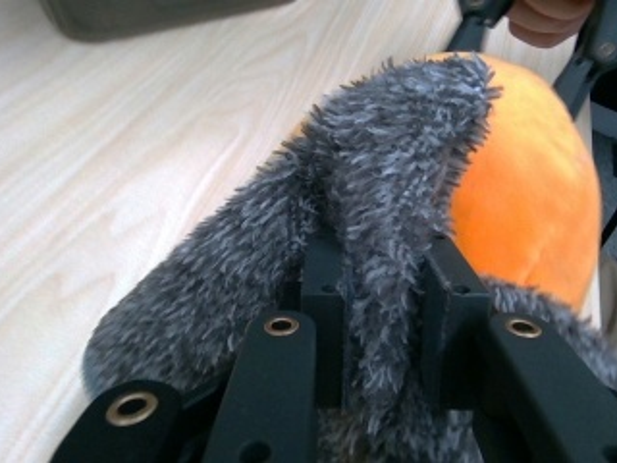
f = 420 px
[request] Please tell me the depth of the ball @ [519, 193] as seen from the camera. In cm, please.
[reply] Somewhere near 12.6 centimetres.
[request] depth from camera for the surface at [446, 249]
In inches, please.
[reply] Maybe 3.5 inches.
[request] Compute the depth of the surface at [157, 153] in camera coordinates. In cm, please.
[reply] Roughly 24.7 centimetres.
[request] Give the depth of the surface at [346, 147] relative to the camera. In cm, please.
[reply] Its depth is about 9.6 centimetres.
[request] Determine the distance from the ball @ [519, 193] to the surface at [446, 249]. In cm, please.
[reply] Roughly 5.4 centimetres.
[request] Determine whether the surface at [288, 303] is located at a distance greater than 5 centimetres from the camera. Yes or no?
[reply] yes
